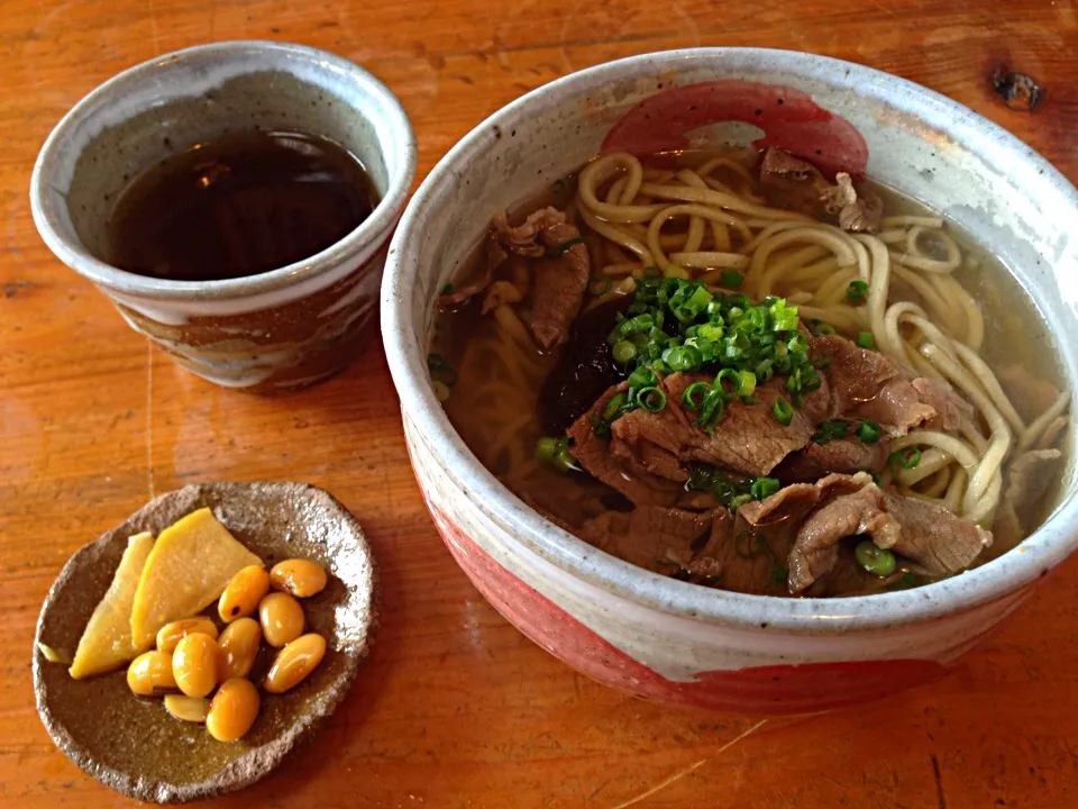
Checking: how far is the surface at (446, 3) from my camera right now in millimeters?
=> About 363 mm.
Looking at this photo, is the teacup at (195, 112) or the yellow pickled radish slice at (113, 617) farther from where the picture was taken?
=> The more distant is the teacup.
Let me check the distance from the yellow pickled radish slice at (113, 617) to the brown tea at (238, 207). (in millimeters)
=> My estimate is 108 mm.
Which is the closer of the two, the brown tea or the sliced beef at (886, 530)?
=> The sliced beef is the nearer one.
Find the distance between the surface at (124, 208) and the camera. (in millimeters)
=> Depth: 297 mm.
